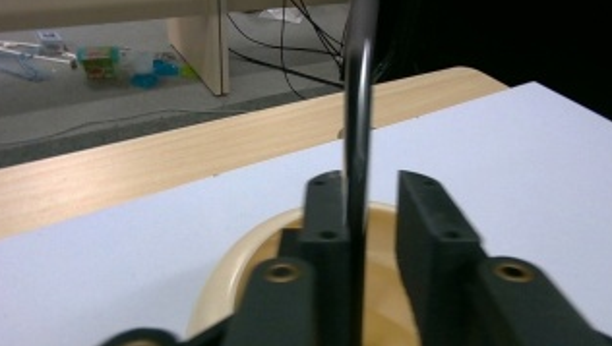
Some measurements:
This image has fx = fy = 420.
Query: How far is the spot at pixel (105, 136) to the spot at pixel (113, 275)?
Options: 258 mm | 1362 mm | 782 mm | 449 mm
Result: 1362 mm
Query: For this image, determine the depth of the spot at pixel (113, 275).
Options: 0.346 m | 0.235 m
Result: 0.235 m
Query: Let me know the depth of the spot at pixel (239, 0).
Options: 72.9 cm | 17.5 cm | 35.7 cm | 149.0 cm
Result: 149.0 cm
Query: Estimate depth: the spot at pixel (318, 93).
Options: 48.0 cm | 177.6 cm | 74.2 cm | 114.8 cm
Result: 177.6 cm
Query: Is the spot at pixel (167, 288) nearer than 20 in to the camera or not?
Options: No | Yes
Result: Yes
